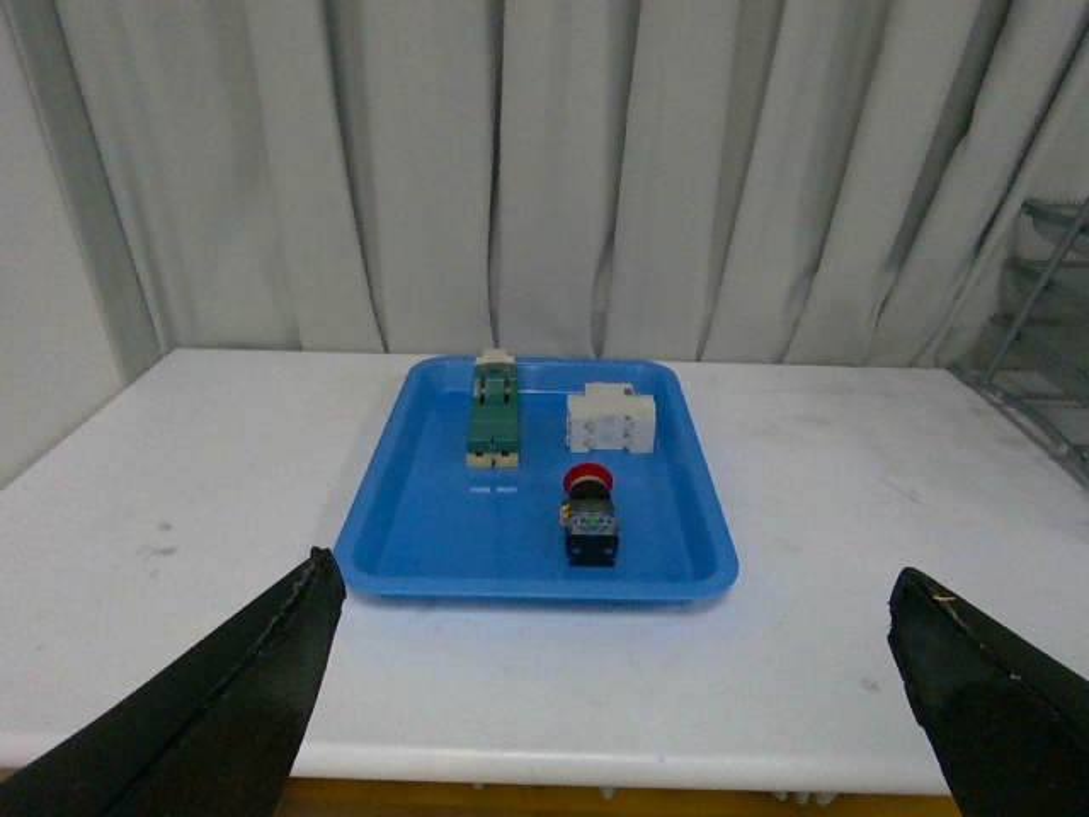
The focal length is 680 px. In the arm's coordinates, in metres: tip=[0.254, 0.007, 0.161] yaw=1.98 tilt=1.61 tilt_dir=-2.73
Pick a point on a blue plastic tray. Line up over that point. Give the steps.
Blue plastic tray: pixel (436, 528)
Where the gripper would land: below the image
Offset right in the image ≈ -0.085 m
Offset up in the image ≈ 0.335 m
Image right, in the arm's axes = (cos(yaw), sin(yaw)) = (cos(1.98), sin(1.98)) = (-0.398, 0.917)
Image up, in the arm's axes = (-sin(yaw), cos(yaw)) = (-0.917, -0.398)
Move = offset right × image right + offset up × image up = -0.085 × (-0.398, 0.917) + 0.335 × (-0.917, -0.398) = (-0.273, -0.211) m
New position = tip + move = (0.254, 0.007) + (-0.273, -0.211) = (-0.019, -0.204) m
Distance to move = √((-0.273)² + (-0.211)²) = 0.345 m
Already lined up (within 0.02 m)? 0.345 ≥ 0.02, so no
